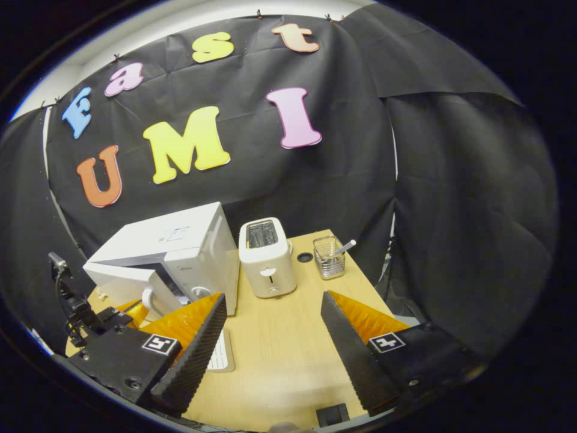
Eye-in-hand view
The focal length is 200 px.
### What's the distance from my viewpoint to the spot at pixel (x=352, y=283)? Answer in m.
0.497

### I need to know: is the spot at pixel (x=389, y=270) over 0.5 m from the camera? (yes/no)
Yes

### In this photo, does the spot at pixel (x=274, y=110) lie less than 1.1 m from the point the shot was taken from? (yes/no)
Yes

